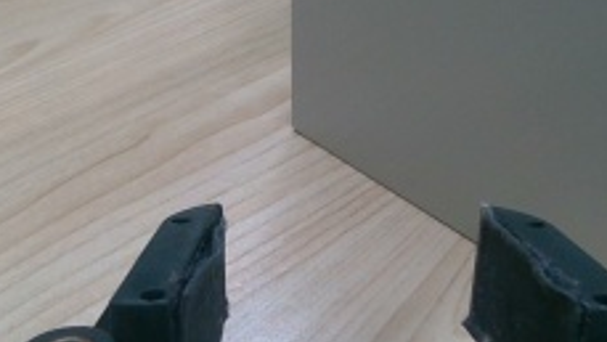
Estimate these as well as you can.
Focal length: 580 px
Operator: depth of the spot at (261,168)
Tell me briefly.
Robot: Approximately 7.9 inches.
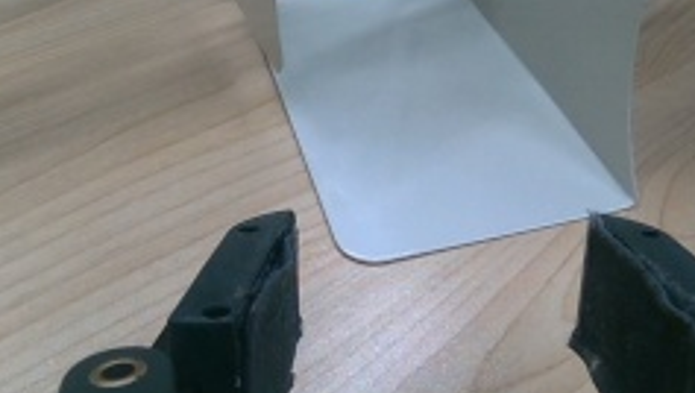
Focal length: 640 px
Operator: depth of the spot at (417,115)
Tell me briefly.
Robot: Approximately 8.0 inches.
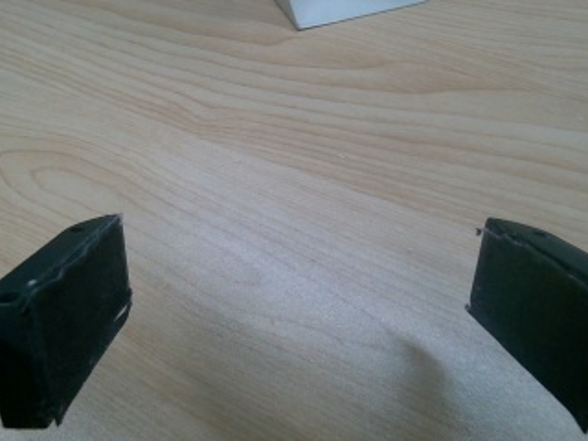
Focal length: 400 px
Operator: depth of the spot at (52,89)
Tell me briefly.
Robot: Approximately 7.2 inches.
